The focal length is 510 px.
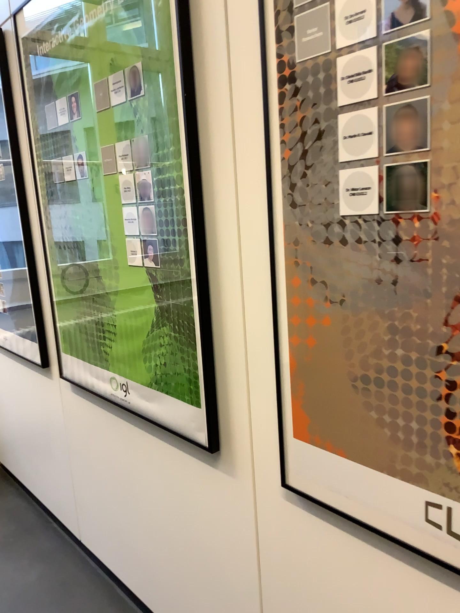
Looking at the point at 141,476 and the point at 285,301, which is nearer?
the point at 285,301

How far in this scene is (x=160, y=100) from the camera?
3.94 feet

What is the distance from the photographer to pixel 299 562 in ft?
3.75

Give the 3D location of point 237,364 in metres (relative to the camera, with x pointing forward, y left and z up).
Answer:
(1.19, -0.02, -0.15)

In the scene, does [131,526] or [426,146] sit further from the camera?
[131,526]

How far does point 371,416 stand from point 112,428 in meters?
1.11

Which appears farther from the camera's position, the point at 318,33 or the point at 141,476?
the point at 141,476

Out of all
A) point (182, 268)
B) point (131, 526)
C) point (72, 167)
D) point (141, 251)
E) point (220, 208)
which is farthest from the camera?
point (131, 526)

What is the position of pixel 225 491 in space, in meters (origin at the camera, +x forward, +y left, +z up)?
(1.32, 0.01, -0.50)

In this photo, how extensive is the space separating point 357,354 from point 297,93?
1.55ft

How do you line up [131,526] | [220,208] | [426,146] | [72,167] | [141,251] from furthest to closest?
[131,526], [72,167], [141,251], [220,208], [426,146]

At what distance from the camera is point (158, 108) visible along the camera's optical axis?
47.8 inches

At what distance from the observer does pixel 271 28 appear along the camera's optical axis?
3.02ft

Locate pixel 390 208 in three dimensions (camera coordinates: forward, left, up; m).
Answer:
(0.80, -0.25, 0.14)

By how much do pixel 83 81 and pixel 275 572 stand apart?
1395 mm

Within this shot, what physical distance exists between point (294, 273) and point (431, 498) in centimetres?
45

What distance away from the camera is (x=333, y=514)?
105 centimetres

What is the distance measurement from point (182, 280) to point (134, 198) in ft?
0.90

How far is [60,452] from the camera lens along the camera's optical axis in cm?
221

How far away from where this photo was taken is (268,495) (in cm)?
118

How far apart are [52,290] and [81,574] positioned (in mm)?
1169

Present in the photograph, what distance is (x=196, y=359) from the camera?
4.08 ft

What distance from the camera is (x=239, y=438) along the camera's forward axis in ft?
4.04
